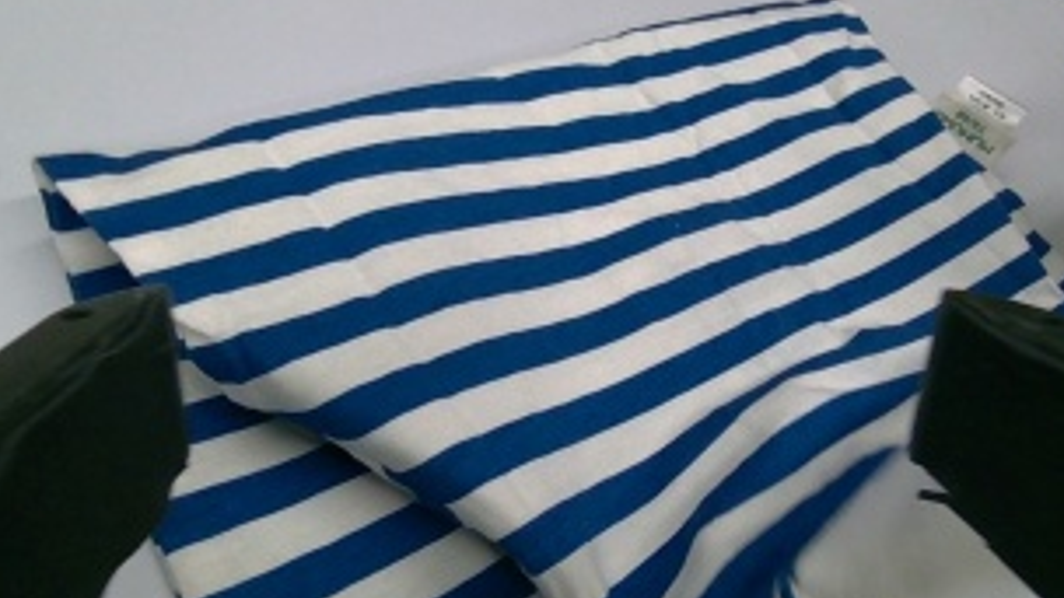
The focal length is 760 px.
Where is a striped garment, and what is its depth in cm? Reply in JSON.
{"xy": [558, 278], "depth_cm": 18.3}
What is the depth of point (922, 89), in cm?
31.9
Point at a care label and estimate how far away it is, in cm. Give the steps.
Location: (981, 113)
Opposite edges: (948, 91), (1010, 142)
Apparent span = √((1010 − 948)² + (142 − 91)²) = 80 px
Real span ≈ 2.9 cm
Distance = focal length × real span / apparent span = 760 × 2.9 / 80 = 27.6 cm
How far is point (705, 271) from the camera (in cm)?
20.4
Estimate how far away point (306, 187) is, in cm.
16.6
